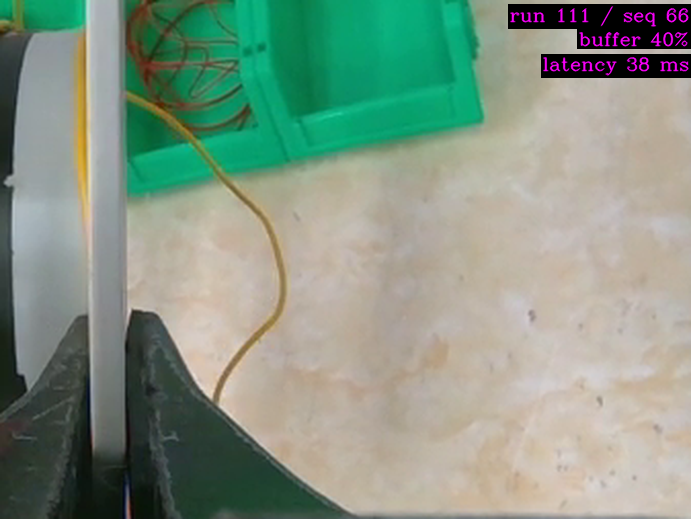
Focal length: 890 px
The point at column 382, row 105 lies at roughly twenty-one inches from the camera.
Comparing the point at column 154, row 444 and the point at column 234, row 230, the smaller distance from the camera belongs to the point at column 154, row 444.
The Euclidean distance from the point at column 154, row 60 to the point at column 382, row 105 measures eight inches.
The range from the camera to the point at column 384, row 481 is twenty-one inches.
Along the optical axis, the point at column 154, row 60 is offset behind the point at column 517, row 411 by four inches.
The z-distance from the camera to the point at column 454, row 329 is twenty-two inches.
